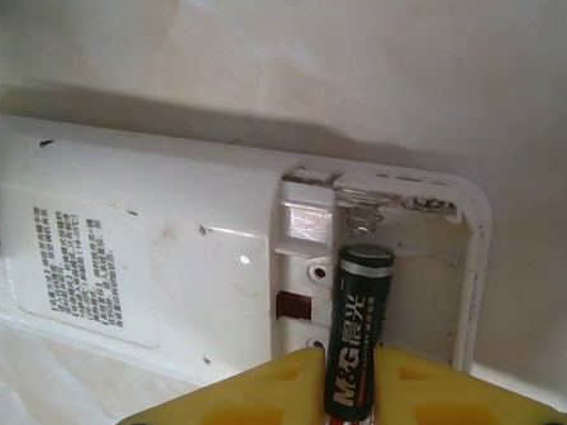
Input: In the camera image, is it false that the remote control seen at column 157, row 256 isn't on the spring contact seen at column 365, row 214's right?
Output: no
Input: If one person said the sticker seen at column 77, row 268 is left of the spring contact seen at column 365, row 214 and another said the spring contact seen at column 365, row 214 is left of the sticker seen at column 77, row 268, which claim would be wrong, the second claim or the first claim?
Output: the second claim
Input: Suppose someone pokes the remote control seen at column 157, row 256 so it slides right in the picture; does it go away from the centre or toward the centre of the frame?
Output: toward the centre
